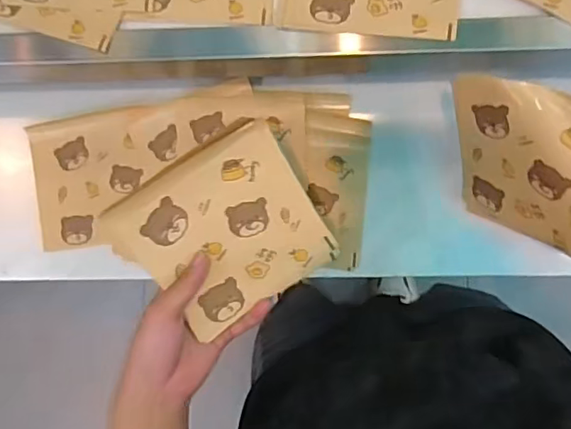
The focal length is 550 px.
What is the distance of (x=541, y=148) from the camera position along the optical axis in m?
0.424

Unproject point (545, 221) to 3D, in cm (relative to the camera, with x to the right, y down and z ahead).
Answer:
(22.2, 0.6, 45.8)

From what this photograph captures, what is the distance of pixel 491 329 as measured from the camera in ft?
1.512

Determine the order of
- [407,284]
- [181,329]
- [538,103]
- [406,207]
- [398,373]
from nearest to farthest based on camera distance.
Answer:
[398,373], [538,103], [181,329], [406,207], [407,284]

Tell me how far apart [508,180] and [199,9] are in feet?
1.022

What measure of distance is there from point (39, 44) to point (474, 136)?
0.409 metres

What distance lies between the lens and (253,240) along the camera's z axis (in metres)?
0.474

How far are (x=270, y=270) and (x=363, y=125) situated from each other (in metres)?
0.199

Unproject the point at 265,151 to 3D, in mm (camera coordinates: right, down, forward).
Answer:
(-16, -52, 459)

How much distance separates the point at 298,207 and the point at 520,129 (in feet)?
0.628

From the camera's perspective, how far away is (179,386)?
18.00 inches

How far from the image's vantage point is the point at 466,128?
1.578 feet

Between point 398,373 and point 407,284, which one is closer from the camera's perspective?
point 398,373

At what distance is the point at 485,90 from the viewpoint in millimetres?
446

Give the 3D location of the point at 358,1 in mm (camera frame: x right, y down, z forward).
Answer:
(63, -185, 470)

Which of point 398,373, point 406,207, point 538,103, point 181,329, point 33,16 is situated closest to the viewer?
point 398,373

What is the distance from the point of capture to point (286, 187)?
1.531 ft

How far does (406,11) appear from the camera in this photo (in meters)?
0.462

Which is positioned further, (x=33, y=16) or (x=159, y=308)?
(x=33, y=16)

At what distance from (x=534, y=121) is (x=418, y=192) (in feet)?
0.584

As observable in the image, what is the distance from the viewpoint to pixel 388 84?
571mm

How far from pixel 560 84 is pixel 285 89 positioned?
0.293 m

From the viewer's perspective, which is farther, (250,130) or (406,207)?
(406,207)
